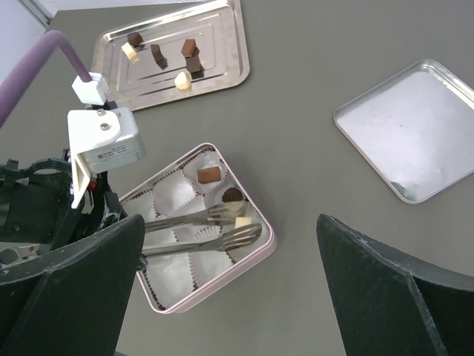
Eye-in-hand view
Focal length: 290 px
### Determine how far the end effector tips are from the pink compartmented box near 221,278.
About 240 mm

